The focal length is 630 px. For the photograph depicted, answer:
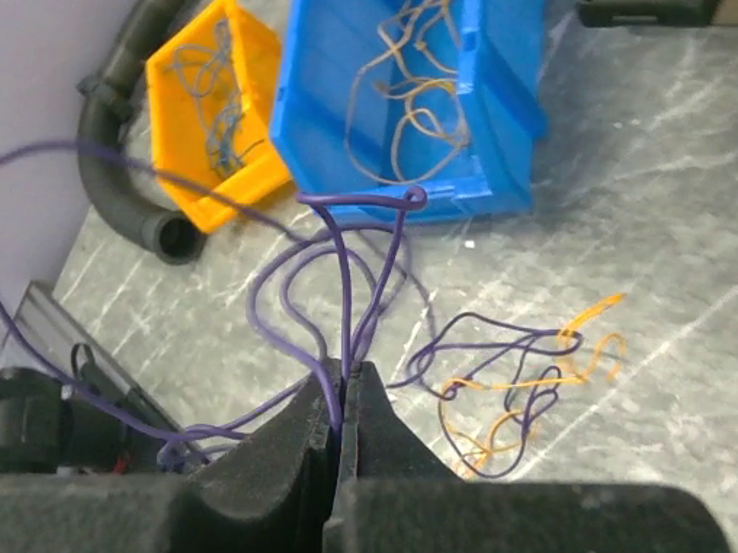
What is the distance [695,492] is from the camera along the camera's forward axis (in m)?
0.325

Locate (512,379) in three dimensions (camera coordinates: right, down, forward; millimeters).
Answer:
(91, 66, 400)

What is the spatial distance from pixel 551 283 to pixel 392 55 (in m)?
0.240

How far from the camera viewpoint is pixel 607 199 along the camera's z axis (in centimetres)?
39.4

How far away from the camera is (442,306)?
444mm

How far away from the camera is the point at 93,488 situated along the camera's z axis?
33 mm

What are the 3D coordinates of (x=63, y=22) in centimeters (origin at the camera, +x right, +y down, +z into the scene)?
(-35.0, -29.1, 72.5)

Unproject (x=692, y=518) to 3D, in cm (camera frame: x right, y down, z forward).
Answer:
(1.7, 1.2, 3.2)

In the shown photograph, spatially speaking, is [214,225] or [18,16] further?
[18,16]

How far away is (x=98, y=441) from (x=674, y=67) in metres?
0.550

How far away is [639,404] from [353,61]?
0.317 meters

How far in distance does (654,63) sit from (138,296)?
525 millimetres

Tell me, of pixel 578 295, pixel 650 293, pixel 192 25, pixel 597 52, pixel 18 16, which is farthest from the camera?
pixel 18 16

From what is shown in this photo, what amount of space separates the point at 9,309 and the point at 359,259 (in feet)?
1.762

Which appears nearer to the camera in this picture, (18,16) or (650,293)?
(650,293)

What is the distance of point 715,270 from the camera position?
0.347m

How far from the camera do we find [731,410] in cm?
32.5

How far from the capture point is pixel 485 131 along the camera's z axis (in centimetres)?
35.0

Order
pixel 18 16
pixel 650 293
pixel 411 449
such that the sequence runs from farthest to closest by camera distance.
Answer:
pixel 18 16 → pixel 650 293 → pixel 411 449

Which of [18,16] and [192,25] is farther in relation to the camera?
[18,16]

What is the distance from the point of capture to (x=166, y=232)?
61.6cm

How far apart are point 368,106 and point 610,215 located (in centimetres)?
20.6

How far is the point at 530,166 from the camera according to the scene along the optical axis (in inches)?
16.80
